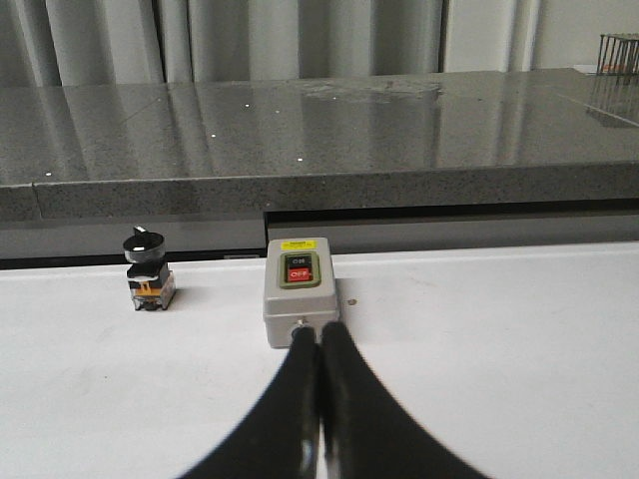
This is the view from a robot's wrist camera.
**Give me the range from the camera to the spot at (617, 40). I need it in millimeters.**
~980 millimeters.

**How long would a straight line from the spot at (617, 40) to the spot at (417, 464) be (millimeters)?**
~1159 millimeters.

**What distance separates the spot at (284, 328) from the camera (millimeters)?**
~387 millimeters.

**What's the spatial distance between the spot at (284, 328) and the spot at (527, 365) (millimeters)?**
~186 millimeters.

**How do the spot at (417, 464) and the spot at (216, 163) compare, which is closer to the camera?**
The spot at (417, 464).

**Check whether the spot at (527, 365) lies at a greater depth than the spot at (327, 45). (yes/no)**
No.

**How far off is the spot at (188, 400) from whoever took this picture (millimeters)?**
~352 millimeters.

